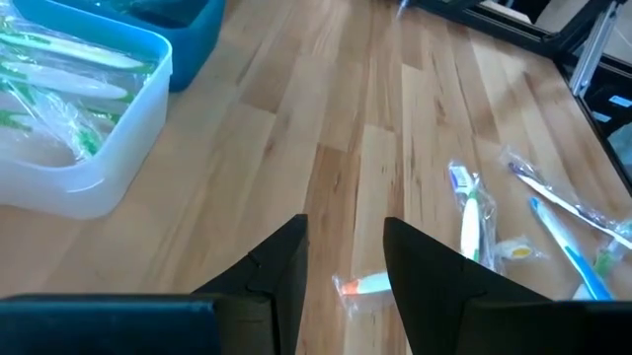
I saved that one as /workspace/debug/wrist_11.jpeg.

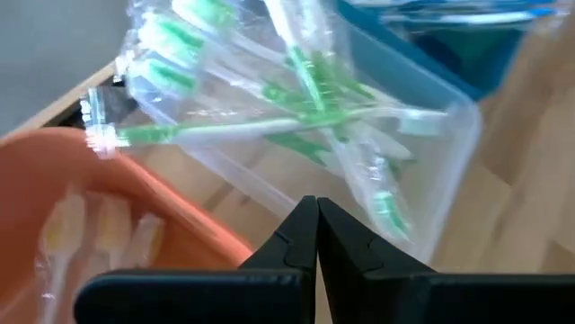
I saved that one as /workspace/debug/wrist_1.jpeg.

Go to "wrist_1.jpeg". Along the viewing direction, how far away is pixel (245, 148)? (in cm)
21.3
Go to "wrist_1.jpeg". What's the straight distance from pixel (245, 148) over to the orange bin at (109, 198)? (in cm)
9.2
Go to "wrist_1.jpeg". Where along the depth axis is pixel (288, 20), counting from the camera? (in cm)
16.1
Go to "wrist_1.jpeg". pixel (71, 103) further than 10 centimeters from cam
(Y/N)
Y
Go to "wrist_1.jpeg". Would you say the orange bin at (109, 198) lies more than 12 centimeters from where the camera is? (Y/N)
Y
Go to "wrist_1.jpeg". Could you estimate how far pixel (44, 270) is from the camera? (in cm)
13.9
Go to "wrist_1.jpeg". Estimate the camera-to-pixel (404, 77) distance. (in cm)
19.4
